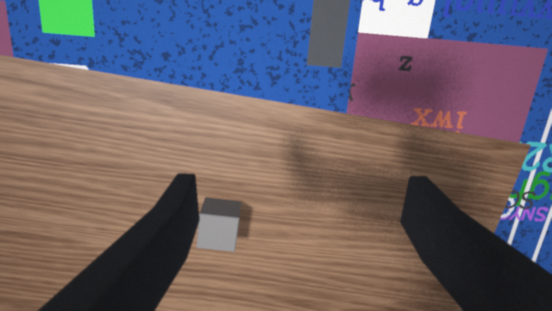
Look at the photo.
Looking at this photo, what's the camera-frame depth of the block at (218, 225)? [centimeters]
26.0 cm
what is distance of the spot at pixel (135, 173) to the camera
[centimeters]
27.5 cm
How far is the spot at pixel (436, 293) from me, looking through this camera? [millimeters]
327 mm
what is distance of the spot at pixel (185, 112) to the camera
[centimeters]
26.2 cm
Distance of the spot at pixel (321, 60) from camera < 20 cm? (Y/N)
N
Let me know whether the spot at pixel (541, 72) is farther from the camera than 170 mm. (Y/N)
Y
